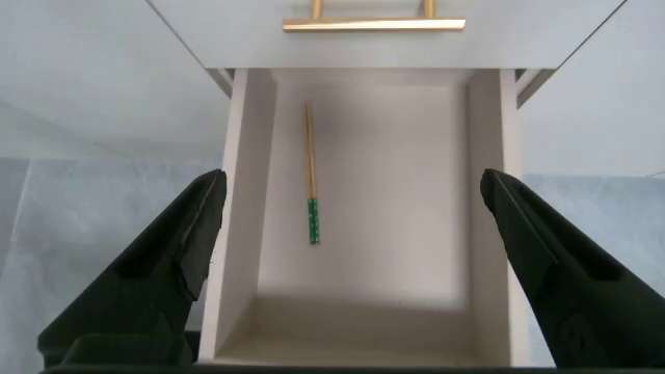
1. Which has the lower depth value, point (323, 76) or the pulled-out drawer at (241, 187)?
pulled-out drawer at (241, 187)
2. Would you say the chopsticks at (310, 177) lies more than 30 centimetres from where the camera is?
yes
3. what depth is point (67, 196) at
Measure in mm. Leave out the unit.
997
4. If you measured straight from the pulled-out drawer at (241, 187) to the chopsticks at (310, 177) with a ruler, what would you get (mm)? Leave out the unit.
130
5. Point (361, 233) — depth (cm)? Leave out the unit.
52.4
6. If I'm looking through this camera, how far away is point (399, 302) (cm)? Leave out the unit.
49.5
